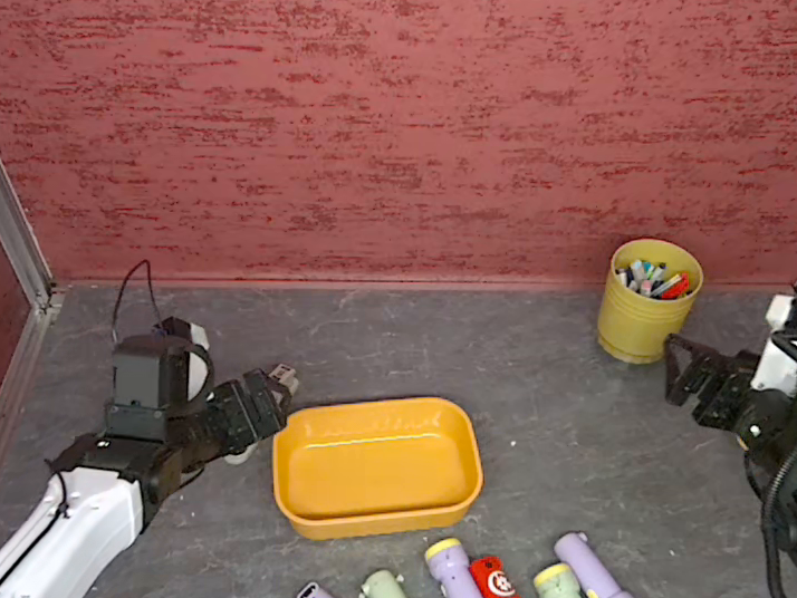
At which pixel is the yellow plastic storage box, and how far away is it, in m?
(367, 465), 1.034 m
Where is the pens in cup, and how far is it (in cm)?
(654, 279), 110.0 cm
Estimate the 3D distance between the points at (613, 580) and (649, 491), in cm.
15.0
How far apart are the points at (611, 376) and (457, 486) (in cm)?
29.1
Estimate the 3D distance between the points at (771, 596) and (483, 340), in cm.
61.9
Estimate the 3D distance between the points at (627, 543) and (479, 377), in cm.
30.0
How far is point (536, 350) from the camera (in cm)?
116.2
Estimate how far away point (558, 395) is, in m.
1.112
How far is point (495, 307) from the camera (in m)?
1.213
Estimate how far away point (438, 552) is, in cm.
91.5
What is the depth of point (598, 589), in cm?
90.2
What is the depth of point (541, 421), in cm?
108.5
